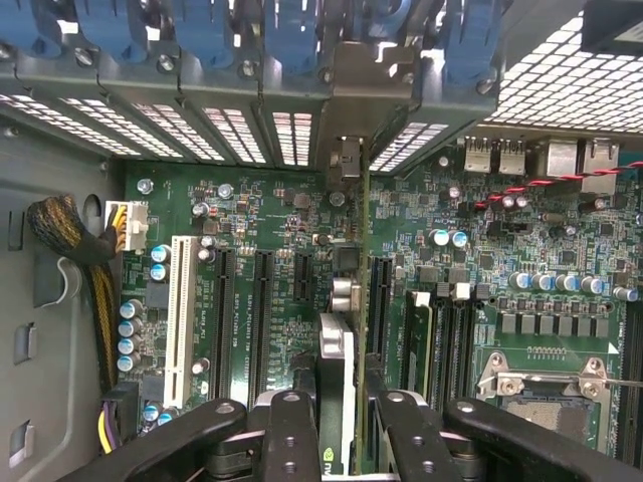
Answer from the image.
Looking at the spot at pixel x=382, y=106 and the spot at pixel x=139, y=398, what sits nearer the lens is the spot at pixel x=382, y=106.
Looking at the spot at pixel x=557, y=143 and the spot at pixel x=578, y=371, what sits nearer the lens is the spot at pixel x=557, y=143.
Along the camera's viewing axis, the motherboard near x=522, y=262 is 215 mm out.
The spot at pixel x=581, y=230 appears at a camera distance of 216 mm.
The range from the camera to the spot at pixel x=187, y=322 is 199 mm.
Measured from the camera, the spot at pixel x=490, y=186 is 213 mm away.
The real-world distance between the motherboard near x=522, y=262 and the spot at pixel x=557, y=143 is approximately 65 mm.
